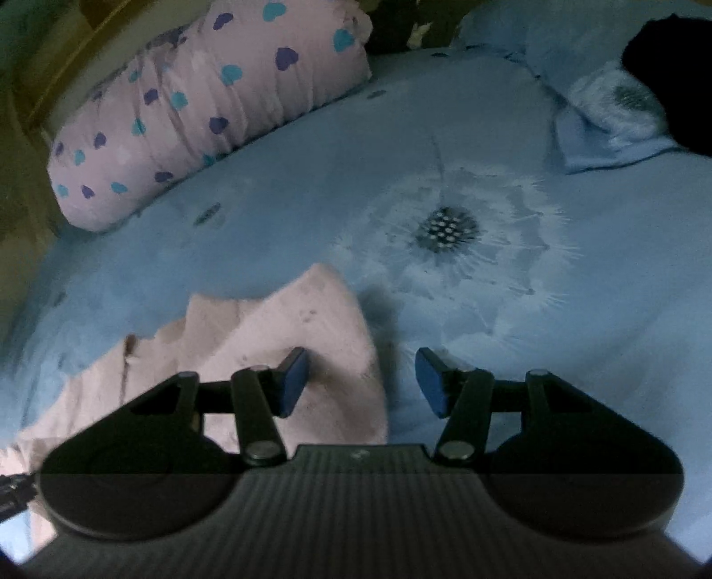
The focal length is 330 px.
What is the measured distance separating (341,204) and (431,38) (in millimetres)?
642

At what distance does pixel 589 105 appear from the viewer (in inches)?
8.75

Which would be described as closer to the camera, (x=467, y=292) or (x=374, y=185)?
(x=467, y=292)

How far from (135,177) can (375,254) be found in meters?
0.647

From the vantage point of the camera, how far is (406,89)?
49.3 centimetres

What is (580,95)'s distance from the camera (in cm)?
23.4

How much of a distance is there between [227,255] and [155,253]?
20.8 cm

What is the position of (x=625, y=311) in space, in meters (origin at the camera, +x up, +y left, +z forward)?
(-0.020, -0.138, 0.132)

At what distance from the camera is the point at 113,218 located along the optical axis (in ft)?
2.204

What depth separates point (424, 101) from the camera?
0.425 metres

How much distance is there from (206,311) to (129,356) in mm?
132

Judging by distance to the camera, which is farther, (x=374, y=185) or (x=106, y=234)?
(x=106, y=234)

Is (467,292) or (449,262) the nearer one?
(467,292)

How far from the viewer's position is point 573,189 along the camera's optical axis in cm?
20.0

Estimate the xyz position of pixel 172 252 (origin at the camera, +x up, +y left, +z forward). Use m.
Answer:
(0.030, 0.274, 0.425)

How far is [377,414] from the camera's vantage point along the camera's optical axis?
13.4 centimetres

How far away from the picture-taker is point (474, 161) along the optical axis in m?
0.273

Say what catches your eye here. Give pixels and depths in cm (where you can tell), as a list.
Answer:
- dark garment (668, 80)
- crumpled blue pillow (614, 111): 20.2 cm
